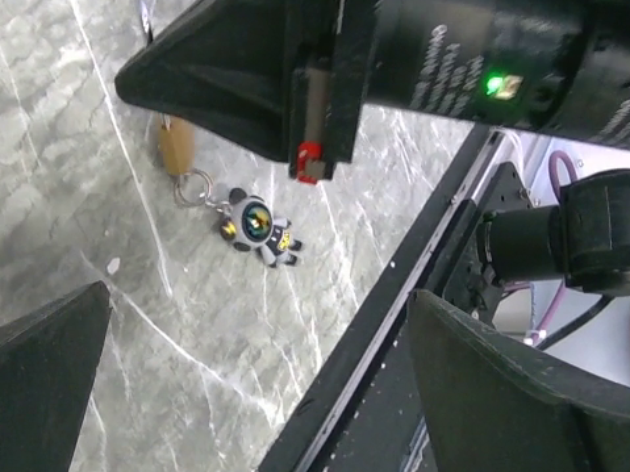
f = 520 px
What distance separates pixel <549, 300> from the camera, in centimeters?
About 56 centimeters.
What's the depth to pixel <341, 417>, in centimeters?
About 33 centimeters.
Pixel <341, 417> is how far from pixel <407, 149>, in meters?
About 0.21 meters.
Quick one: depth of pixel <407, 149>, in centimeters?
About 41 centimeters.
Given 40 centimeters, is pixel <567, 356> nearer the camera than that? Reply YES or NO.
NO.
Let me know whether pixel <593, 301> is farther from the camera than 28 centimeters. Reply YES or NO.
YES.
